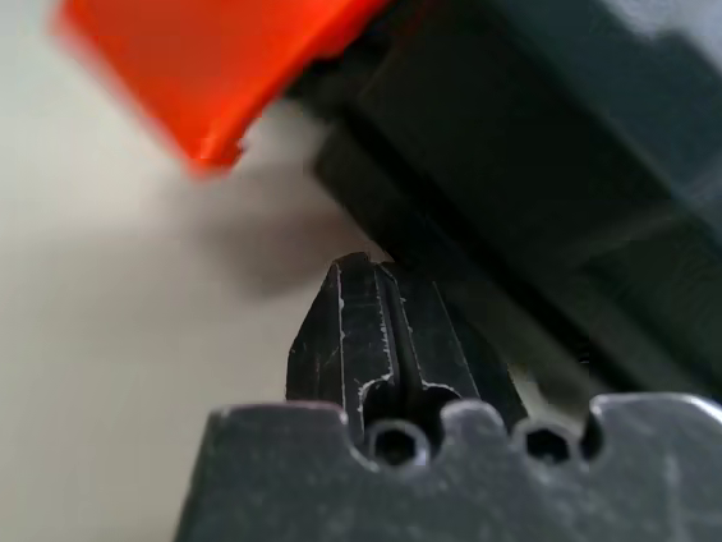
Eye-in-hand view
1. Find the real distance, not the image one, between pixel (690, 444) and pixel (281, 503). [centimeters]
about 4.0 cm
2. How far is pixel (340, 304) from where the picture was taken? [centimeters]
about 7.1 cm
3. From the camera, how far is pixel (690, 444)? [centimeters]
about 5.2 cm
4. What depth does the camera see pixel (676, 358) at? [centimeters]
about 7.1 cm
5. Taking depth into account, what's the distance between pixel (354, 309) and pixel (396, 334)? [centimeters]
about 0.7 cm
